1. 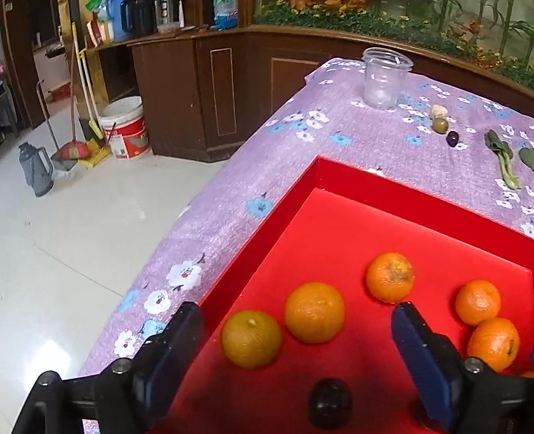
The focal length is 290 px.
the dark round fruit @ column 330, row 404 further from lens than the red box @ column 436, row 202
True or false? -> false
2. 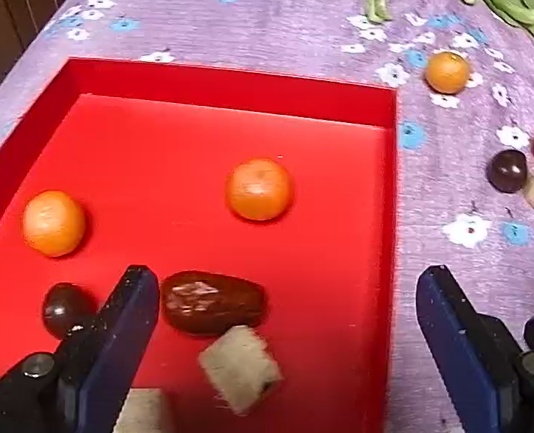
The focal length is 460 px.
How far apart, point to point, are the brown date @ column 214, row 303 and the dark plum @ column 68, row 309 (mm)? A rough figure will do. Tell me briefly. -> Close to 71 millimetres.
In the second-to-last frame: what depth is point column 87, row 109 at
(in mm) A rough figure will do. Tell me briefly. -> That's 1636 millimetres.
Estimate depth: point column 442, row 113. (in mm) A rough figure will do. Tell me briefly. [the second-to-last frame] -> 370 millimetres.
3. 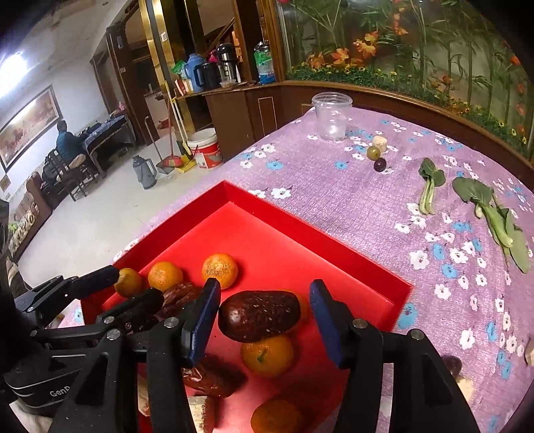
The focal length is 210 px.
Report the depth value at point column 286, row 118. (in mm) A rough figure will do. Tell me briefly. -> It's 1295 millimetres away.
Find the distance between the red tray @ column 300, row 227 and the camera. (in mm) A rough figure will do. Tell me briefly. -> It's roughly 188 millimetres from the lens.
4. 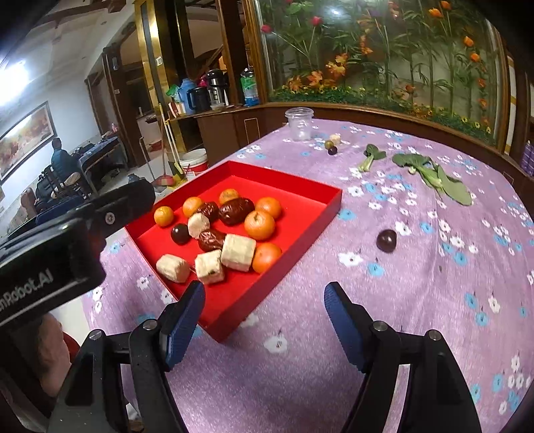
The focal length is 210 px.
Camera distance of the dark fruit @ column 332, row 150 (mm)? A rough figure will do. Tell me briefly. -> That's 421 millimetres.
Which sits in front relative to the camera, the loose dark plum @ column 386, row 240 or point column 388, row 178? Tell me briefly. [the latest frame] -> The loose dark plum @ column 386, row 240, I think.
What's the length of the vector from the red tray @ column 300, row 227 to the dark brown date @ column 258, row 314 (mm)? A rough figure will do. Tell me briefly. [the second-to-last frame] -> Around 102 millimetres.
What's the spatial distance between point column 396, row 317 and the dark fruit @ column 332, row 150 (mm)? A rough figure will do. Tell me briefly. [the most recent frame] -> Straight line: 377 millimetres.
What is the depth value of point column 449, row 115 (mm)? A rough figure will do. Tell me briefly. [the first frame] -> About 410 millimetres from the camera.
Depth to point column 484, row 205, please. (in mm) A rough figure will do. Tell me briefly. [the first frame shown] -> It's 245 millimetres away.
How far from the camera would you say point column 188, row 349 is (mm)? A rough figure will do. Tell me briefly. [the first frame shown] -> The depth is 102 millimetres.
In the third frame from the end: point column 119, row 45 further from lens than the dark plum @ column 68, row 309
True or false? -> true
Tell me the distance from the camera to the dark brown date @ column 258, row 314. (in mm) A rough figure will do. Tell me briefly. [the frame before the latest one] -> Estimated at 108 millimetres.
